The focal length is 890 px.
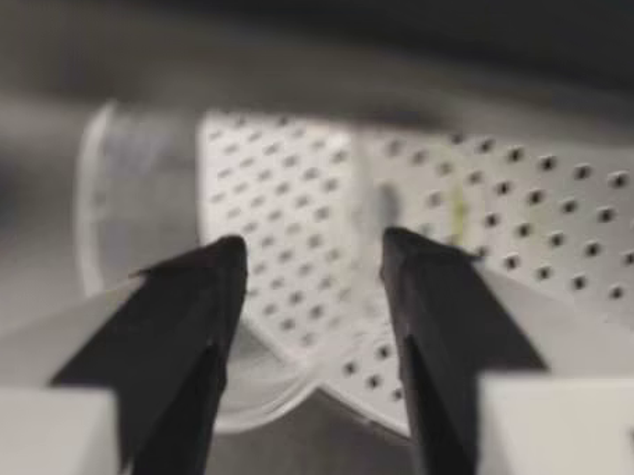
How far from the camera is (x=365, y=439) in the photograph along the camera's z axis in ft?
0.96

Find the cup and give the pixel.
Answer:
(160,177)

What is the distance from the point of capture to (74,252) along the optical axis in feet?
1.34

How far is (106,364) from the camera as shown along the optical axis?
7.2 centimetres

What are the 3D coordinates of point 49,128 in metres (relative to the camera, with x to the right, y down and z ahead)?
(-0.130, -0.053, 0.428)

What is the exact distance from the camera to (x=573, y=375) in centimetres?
6.7

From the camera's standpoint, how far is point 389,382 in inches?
9.81

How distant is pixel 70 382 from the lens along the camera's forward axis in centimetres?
6.8

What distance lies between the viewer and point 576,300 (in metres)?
0.21

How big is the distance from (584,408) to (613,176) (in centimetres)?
15.7

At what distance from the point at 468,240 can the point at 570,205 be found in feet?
0.09

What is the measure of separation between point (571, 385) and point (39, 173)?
400mm

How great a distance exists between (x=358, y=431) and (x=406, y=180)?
9.6 cm

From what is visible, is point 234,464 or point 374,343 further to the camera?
point 234,464

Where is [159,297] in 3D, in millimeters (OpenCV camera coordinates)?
(-17, 6, 93)

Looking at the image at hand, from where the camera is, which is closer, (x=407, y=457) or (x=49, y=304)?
(x=407, y=457)

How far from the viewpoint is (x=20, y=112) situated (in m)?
0.45

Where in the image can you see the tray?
(563, 231)
